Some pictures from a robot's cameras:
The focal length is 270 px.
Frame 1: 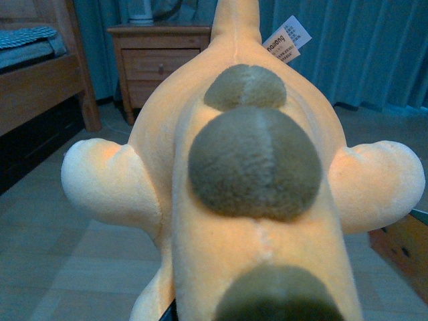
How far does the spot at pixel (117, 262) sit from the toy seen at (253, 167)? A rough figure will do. The 3D distance between the toy seen at (253, 167) and the spot at pixel (117, 262) comes to 0.76 m.
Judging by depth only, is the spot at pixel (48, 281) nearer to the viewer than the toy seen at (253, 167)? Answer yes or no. no
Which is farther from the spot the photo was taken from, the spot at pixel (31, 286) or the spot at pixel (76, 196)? Out of the spot at pixel (31, 286) and the spot at pixel (76, 196), the one further from the camera is the spot at pixel (31, 286).
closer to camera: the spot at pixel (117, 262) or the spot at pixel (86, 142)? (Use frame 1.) Measured from the camera, the closer of the spot at pixel (117, 262) and the spot at pixel (86, 142) is the spot at pixel (86, 142).
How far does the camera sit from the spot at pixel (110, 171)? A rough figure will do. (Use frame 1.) Looking through the camera, the spot at pixel (110, 171) is about 0.12 m away.
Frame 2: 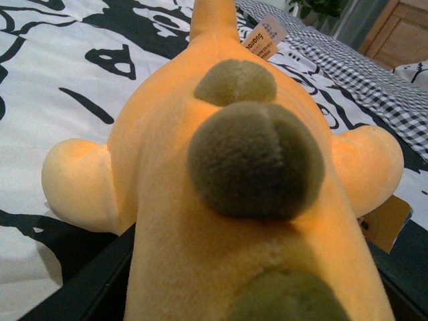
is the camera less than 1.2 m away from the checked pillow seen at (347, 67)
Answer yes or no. yes
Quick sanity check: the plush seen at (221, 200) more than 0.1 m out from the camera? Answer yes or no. no
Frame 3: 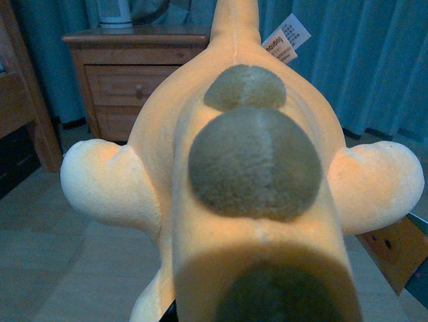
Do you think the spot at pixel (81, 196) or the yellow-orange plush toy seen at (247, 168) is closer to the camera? Looking at the spot at pixel (81, 196) and the yellow-orange plush toy seen at (247, 168), what sits nearer the lens is the yellow-orange plush toy seen at (247, 168).
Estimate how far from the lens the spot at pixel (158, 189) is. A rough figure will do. In camera coordinates, the spot at pixel (158, 189) has a depth of 0.11 m.
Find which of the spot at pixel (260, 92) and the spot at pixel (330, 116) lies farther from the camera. As for the spot at pixel (260, 92) and the spot at pixel (330, 116), the farther away is the spot at pixel (330, 116).
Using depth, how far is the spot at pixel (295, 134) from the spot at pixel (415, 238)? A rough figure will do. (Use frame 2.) In the real scene, the spot at pixel (295, 134) and the spot at pixel (415, 238) are separated by 0.27 m, point to point.
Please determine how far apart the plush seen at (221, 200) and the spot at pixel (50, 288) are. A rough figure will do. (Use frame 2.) Going straight from the plush seen at (221, 200) to the spot at pixel (50, 288) covers 0.12 m.
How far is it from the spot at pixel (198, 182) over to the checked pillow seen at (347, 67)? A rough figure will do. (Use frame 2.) The 3D distance between the spot at pixel (198, 182) and the checked pillow seen at (347, 67) comes to 0.78 m.
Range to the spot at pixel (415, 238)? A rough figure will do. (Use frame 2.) Looking through the camera, the spot at pixel (415, 238) is about 0.25 m away.
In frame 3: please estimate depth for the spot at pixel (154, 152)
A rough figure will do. The spot at pixel (154, 152) lies at roughly 0.11 m from the camera.
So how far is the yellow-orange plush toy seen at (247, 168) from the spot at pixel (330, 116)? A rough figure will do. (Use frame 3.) The direct distance between the yellow-orange plush toy seen at (247, 168) and the spot at pixel (330, 116) works out to 0.09 m.
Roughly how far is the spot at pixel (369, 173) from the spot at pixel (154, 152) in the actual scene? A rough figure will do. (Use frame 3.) Between the spot at pixel (369, 173) and the spot at pixel (154, 152), the distance is 0.09 m.
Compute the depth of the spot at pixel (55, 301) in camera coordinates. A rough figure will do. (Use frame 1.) The picture puts the spot at pixel (55, 301) at a depth of 0.62 m.
